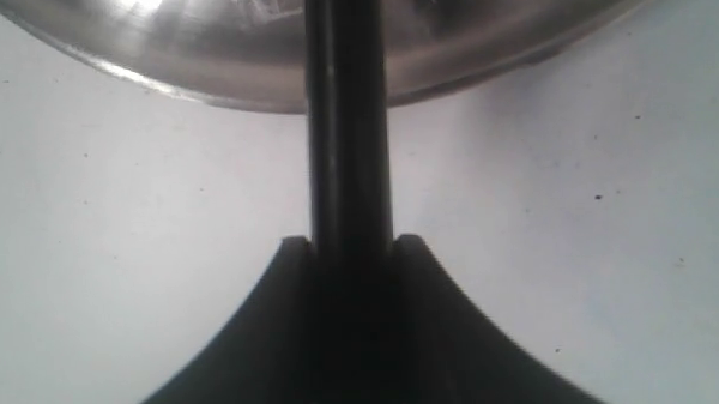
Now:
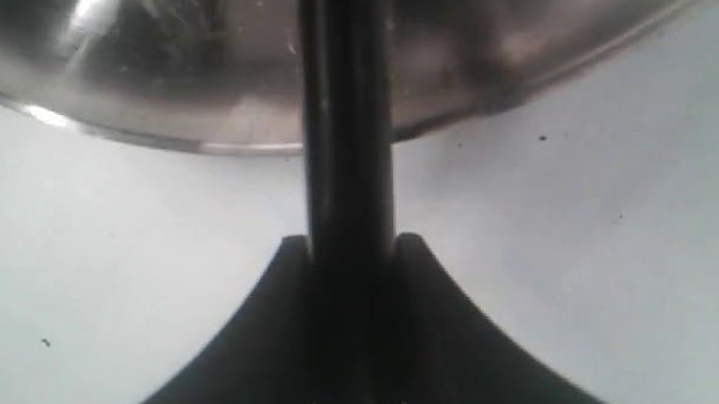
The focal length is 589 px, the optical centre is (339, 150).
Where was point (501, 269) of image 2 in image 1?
[577, 334]
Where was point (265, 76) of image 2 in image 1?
hidden
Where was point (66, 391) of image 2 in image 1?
out of view
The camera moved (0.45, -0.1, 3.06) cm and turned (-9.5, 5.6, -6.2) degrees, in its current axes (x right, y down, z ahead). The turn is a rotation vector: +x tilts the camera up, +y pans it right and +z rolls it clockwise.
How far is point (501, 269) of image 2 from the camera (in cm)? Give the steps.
Match in image 1: (577, 334)
Lens distortion: small
Without the rotation = (577, 334) rotated by (9.5, -5.6, 6.2) degrees = (490, 247)
Disparity in y = 247 - 269 = -22 px
Pixels from centre = 247 - 150 = 97 px
Depth = (focal length * move down - pixels from centre * move ahead) / disparity = (589 * (-0.1) - 97 * 3.06) / (-22) = (-58.9 - 296.82) / (-22) = -355.72 / (-22) = 16.2 cm
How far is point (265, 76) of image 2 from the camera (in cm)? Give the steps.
Match in image 1: hidden, so can't triangulate
Depth by eye: about 13.9 cm
